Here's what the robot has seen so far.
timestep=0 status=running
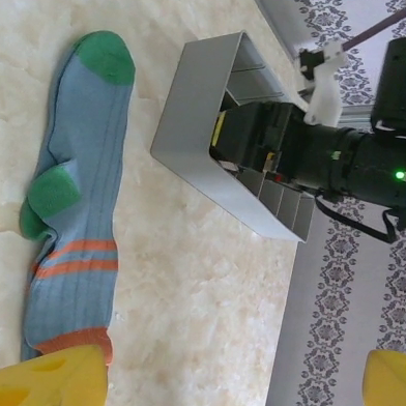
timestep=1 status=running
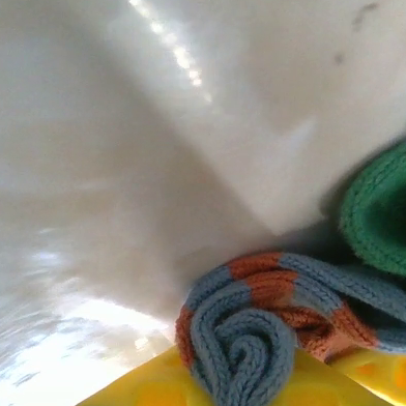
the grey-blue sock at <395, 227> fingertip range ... 4.8 centimetres.
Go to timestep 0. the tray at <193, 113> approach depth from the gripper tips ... 36.4 centimetres.
